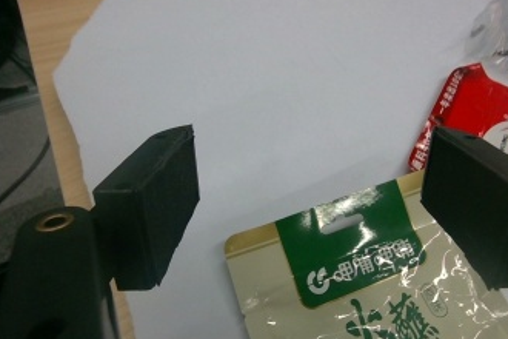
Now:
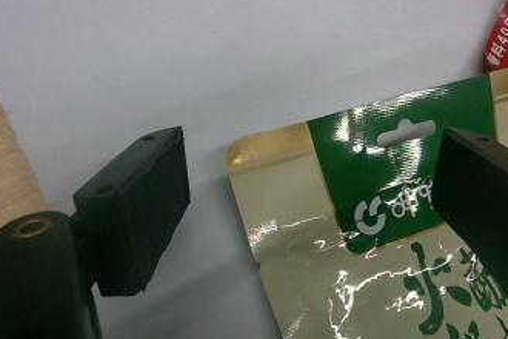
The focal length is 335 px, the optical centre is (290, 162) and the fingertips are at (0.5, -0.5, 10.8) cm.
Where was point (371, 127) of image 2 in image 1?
[318, 221]
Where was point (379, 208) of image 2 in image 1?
[324, 275]
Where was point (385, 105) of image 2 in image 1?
[328, 205]
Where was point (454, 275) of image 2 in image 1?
[384, 322]
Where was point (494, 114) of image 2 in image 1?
[405, 206]
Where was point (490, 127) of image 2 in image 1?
[404, 214]
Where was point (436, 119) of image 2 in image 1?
[363, 212]
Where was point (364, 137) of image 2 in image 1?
[313, 228]
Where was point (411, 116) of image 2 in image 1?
[345, 211]
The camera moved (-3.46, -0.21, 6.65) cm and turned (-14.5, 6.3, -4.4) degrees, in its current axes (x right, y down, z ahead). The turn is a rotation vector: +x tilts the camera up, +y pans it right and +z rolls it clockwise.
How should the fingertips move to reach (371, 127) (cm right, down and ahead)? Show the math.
Match in image 1: (318, 221)
Lens distortion: small
Corrected for the turn = (318, 221) rotated by (14.5, -6.3, 4.4) degrees = (280, 136)
Shift in x = 280 − 371 = -91 px
Pixels from centre = 280 − 290 = -10 px
Depth = (focal length × move right − pixels from centre × move ahead) / shift = (335 × (-3.46) − (-10) × 6.65) / (-91) = (-1159.1 − (-66.5)) / (-91) = -1092.6 / (-91) = 12.0 cm
Right of the camera = (x − centre x) × depth / focal length = (371 − 290) × 12.0 / 335 = 2.9 cm
Down from the camera = (y − centre y) × depth / focal length = (127 − 162) × 12.0 / 335 = -1.3 cm
From the fingertips = (right, down, depth) − fingertips = (2.9, -1.3, 12.0) − (0.5, -0.5, 10.8) = (2.4, -0.8, 1.2) cm
Between the fingers? maybe
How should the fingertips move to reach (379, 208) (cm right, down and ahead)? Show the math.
Match in image 1: (324, 275)
Lens distortion: small
Corrected for the turn = (324, 275) rotated by (14.5, -6.3, 4.4) degrees = (281, 187)
Shift in x = 281 − 379 = -98 px
Pixels from centre = 281 − 290 = -9 px
Depth = (focal length × move right − pixels from centre × move ahead) / shift = (335 × (-3.46) − (-9) × 6.65) / (-98) = (-1159.1 − (-59.85)) / (-98) = -1099.25 / (-98) = 11.2 cm
Right of the camera = (x − centre x) × depth / focal length = (379 − 290) × 11.2 / 335 = 3.0 cm
Down from the camera = (y − centre y) × depth / focal length = (208 − 162) × 11.2 / 335 = 1.5 cm
From the fingertips = (right, down, depth) − fingertips = (3.0, 1.5, 11.2) − (0.5, -0.5, 10.8) = (2.5, 2.0, 0.4) cm
Between the fingers? no
